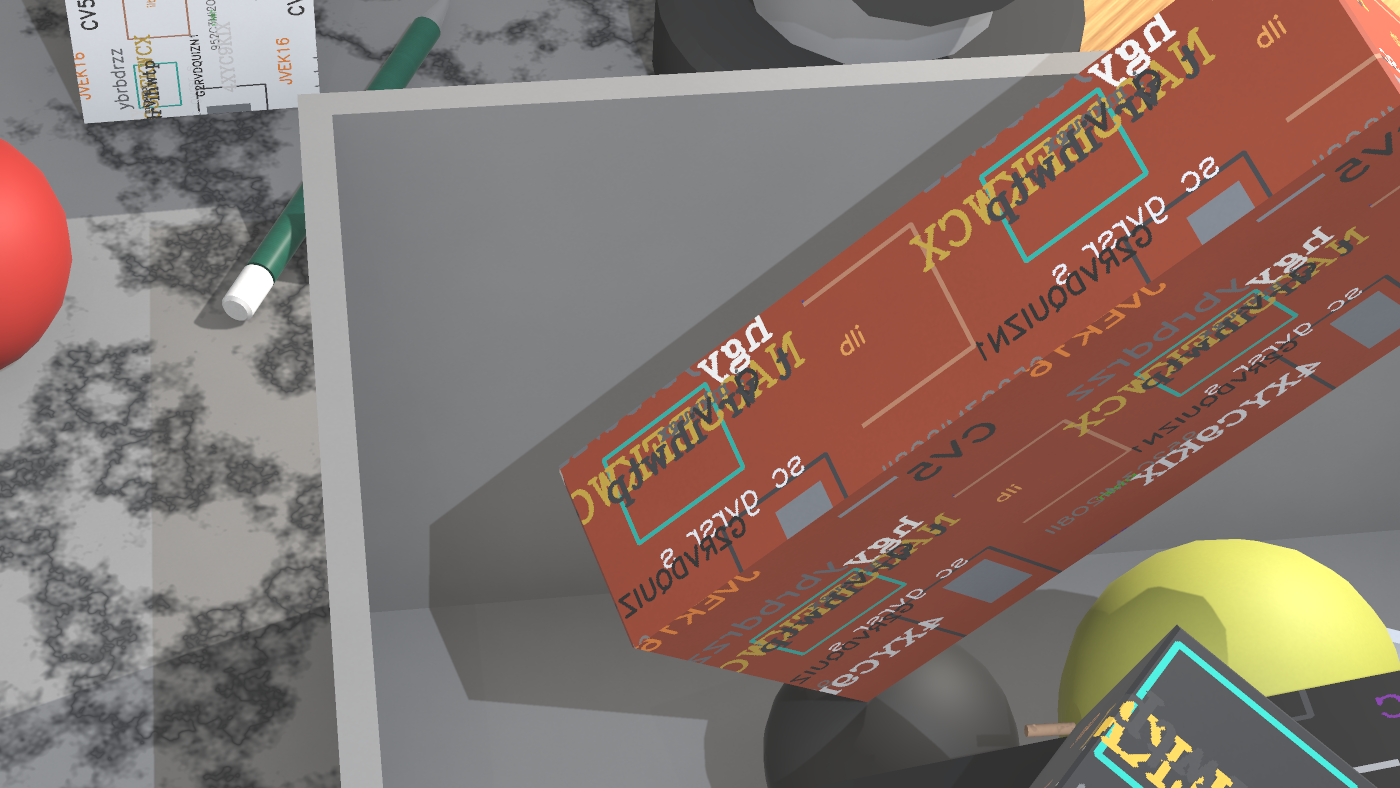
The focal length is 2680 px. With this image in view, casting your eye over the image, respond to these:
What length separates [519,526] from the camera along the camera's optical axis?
0.65m

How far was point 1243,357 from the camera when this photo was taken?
49.8 cm

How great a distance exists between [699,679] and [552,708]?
37 mm

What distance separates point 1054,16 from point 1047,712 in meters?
0.23

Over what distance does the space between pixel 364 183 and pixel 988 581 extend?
154 millimetres

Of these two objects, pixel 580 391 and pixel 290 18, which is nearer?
pixel 580 391

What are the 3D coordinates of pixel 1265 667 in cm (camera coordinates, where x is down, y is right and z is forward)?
(5.3, 10.9, 51.6)

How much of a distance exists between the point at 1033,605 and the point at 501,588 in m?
0.14

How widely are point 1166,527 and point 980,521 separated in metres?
0.19

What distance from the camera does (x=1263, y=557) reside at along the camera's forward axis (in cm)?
53.7

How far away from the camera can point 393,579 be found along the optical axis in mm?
660

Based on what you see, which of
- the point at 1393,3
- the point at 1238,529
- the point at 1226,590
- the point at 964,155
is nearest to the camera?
the point at 1226,590

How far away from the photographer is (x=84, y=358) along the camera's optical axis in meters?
0.72

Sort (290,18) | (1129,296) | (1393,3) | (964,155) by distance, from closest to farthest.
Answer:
(1129,296)
(964,155)
(290,18)
(1393,3)

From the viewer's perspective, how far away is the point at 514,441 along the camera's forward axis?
628mm

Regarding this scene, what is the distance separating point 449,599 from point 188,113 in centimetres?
20.1

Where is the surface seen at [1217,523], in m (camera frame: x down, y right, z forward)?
(0.033, 0.134, 0.691)

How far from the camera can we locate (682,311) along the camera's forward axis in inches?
23.75

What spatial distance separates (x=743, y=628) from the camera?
1.688 feet

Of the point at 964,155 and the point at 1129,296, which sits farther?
the point at 964,155

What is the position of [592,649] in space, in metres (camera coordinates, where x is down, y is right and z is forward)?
(0.064, -0.027, 0.665)

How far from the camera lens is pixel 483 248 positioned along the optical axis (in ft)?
1.90
